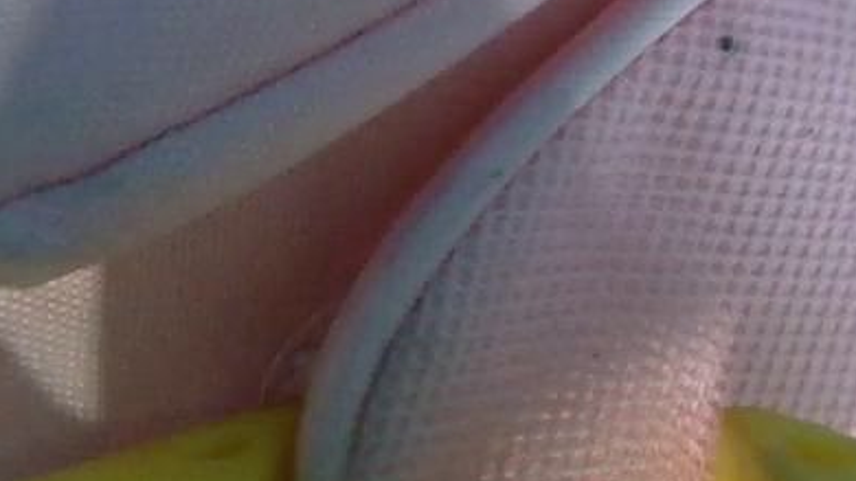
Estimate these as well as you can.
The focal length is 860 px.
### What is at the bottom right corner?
It is a smooth yellow part, probably one of the gripper's fingers.

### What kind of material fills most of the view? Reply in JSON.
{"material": "pale fabric"}

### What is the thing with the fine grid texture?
It looks like a piece of pale pinkish mesh fabric with a smooth edging.

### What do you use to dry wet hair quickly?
A hair dryer

### Ignoring left-right and up-down, how far ahead of the fingers along the gripper's axis is the spot at (854, 161)?
About 0.015 meters.

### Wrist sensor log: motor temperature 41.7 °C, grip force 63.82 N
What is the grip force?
The grip force is 63.82 N.

